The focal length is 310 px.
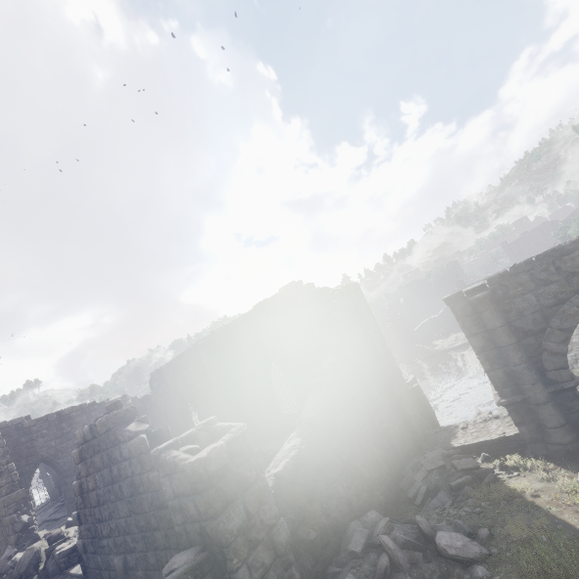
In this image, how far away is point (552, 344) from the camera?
941 centimetres

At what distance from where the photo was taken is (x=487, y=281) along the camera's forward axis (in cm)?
1031

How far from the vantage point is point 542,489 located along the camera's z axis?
309 inches

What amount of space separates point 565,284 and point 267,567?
10.8 metres

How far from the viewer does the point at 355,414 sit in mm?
10399

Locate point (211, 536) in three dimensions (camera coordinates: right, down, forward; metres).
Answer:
(-1.32, 4.24, 5.19)

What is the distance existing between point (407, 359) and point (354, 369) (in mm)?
32724

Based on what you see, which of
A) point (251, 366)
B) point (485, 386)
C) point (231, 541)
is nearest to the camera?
point (231, 541)

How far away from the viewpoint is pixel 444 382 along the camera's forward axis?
3298 centimetres

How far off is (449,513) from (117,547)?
8.63 m

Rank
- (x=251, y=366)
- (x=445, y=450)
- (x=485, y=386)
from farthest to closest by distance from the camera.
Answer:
(x=485, y=386)
(x=251, y=366)
(x=445, y=450)

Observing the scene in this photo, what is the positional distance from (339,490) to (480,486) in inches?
155

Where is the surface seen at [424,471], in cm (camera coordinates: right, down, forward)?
(443, 601, 1002)

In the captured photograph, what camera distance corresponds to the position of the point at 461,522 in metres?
7.09

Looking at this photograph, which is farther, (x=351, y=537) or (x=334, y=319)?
(x=334, y=319)

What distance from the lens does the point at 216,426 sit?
666 cm

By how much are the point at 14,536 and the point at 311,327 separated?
1549 centimetres

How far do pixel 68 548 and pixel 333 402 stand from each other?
10.2 m

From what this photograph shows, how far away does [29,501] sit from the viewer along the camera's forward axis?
17475mm

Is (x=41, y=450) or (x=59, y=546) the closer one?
(x=59, y=546)

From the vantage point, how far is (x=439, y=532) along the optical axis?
21.6 ft

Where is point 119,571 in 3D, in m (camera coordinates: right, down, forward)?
(-4.25, 7.12, 7.62)

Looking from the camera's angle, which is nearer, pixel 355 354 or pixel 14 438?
pixel 355 354
